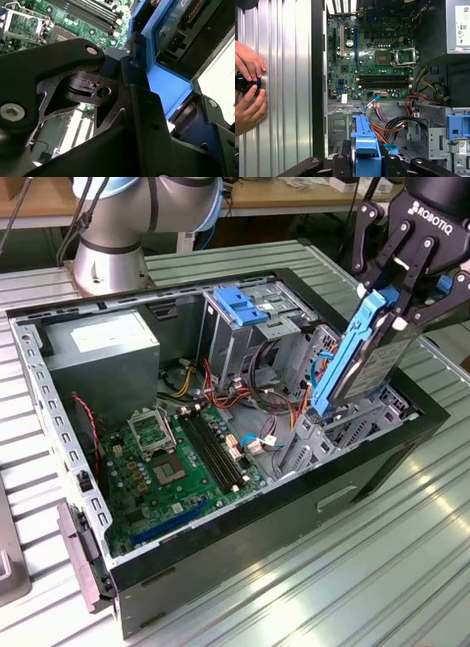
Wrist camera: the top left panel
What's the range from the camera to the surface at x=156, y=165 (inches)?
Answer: 2.7 in
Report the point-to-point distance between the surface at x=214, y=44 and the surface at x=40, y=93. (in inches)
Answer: 3.5 in
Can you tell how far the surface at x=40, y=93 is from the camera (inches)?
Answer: 3.5 in
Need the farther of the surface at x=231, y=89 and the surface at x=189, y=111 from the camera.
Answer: The surface at x=231, y=89
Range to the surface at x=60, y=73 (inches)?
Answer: 3.6 in
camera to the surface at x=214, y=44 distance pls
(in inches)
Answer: 5.0 in
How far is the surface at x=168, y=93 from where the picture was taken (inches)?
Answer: 5.4 in
